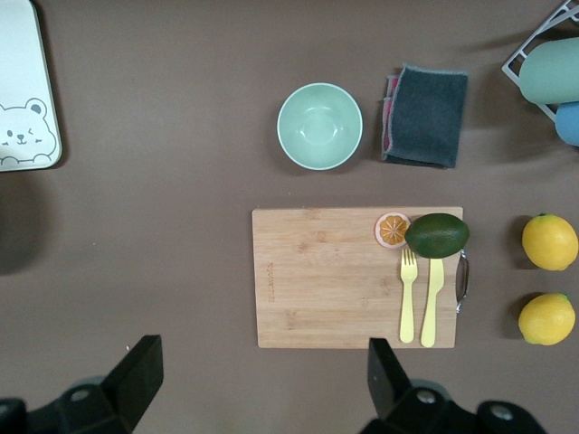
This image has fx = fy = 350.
[INFO] farther from lens, the avocado at (437, 235) or the wooden board at (356, 276): the wooden board
[INFO] farther from lens, the yellow fork at (408, 295) or the surface at (521, 71): the yellow fork at (408, 295)
[INFO] farther from lens, the surface at (357, 372) or the surface at (544, 47): the surface at (357, 372)
[INFO] the surface at (191, 75) range from camera: 21.5 in
